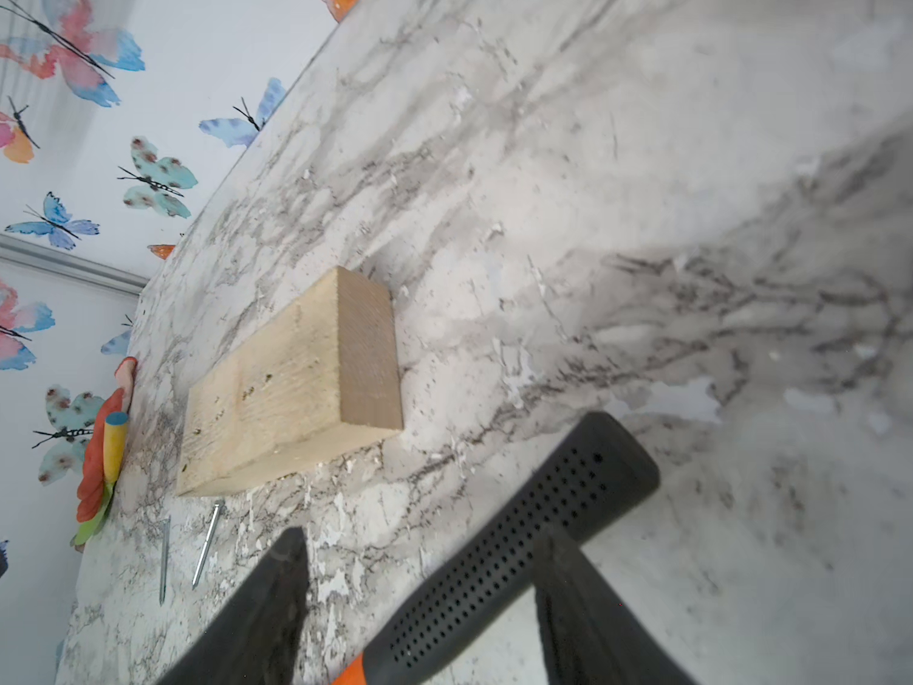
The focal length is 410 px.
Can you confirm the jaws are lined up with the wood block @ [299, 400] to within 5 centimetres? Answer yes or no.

No.

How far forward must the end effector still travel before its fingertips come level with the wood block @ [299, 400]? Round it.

Something like 4 inches.

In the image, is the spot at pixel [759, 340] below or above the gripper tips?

The spot at pixel [759, 340] appears above the gripper tips in the image.

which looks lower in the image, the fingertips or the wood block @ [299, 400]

The fingertips are lower in the image.

